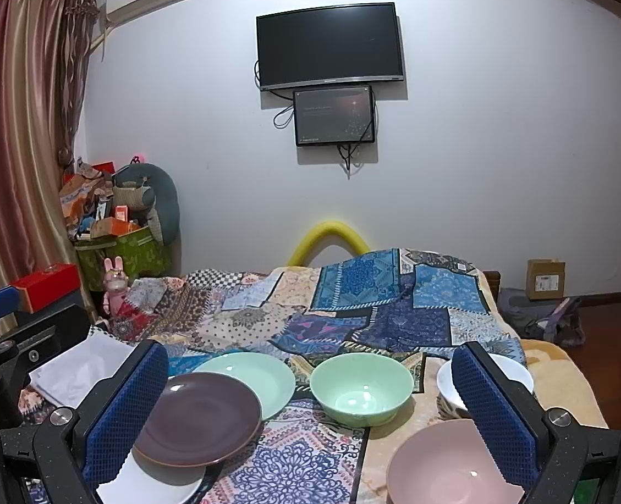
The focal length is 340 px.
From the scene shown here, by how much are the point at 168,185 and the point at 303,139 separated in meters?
0.834

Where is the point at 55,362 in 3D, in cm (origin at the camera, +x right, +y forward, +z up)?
(-71.1, 71.6, -30.9)

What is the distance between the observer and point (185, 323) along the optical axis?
1.103m

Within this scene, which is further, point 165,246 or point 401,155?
point 165,246

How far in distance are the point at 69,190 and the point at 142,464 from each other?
2015 mm

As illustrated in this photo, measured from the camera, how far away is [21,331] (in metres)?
0.098

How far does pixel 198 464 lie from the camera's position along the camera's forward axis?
1.078 feet

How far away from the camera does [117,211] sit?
5.592ft

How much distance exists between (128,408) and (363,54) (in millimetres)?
1746

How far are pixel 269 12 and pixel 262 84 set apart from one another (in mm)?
464

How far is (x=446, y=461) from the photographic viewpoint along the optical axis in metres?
0.321

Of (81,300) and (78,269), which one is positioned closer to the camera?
(81,300)

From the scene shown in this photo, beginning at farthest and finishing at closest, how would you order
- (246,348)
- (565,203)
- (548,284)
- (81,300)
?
(565,203) → (548,284) → (81,300) → (246,348)

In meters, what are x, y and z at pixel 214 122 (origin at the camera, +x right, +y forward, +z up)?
(-0.542, 1.772, 0.729)

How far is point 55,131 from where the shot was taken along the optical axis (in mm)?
1643

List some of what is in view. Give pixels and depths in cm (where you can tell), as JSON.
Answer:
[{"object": "white bowl", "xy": [516, 374]}, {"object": "patchwork bedspread", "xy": [296, 470], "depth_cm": 34.8}, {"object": "dark flat-screen television", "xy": [329, 44], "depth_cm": 147.6}, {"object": "dusty pink shallow bowl", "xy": [450, 483], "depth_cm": 29.6}, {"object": "deep pale green bowl", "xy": [361, 393], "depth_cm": 48.9}, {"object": "smaller screen", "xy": [333, 115], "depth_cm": 157.8}]

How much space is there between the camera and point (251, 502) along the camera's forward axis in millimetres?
305

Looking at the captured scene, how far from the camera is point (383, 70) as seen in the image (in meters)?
1.470
